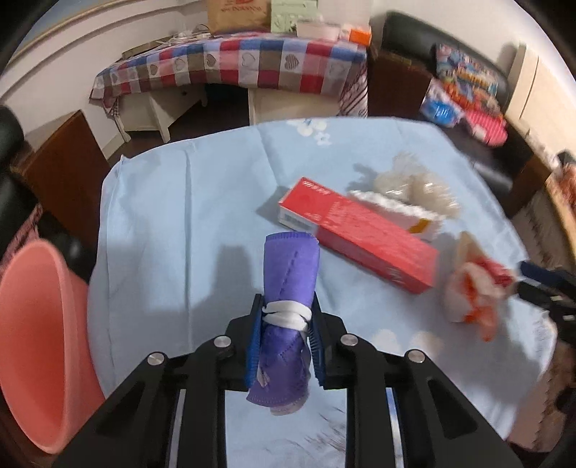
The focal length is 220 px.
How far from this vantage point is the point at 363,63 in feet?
1.578

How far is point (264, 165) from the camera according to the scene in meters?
0.219

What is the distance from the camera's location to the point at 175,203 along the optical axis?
0.186m

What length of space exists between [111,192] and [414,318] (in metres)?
0.320

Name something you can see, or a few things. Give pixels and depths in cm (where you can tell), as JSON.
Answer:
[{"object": "counter", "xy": [172, 223], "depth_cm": 17.7}, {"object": "rolled purple mask", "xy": [288, 317], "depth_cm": 9.3}, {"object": "pink bin", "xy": [39, 345]}]

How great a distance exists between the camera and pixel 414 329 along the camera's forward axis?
14.9 cm

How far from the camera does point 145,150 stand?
96.7 cm

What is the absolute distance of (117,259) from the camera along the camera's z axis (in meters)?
0.150

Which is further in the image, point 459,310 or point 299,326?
point 459,310

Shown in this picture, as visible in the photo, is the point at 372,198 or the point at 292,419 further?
the point at 372,198

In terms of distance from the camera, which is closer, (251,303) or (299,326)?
(299,326)

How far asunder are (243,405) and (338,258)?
13.2 cm

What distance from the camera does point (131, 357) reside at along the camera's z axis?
0.383ft

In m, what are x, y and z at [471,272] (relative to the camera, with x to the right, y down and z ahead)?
(0.149, 0.022, 0.131)

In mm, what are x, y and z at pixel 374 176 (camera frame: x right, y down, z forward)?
(99, -76, 228)

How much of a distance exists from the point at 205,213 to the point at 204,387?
0.516 ft

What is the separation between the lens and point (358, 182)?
0.723 ft

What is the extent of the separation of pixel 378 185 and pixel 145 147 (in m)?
1.285
